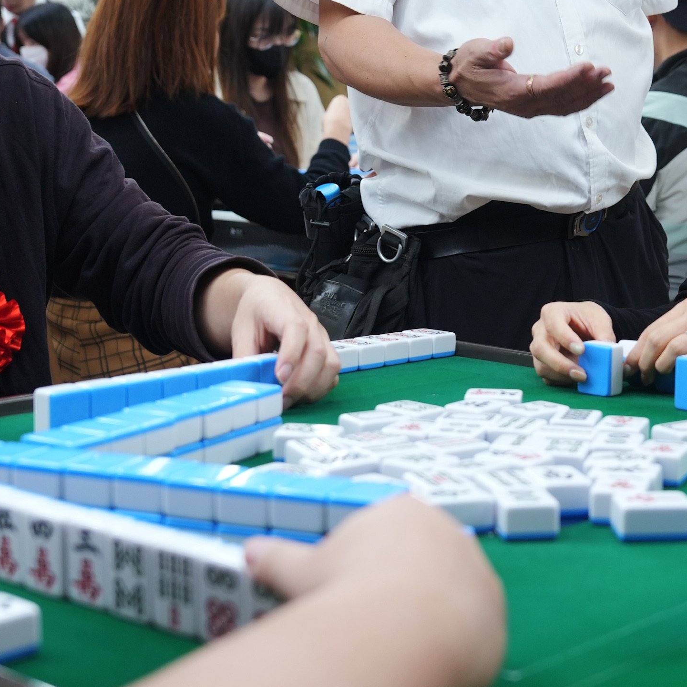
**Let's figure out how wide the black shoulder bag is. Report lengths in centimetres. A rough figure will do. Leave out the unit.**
16

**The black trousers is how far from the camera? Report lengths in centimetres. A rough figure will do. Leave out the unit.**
252

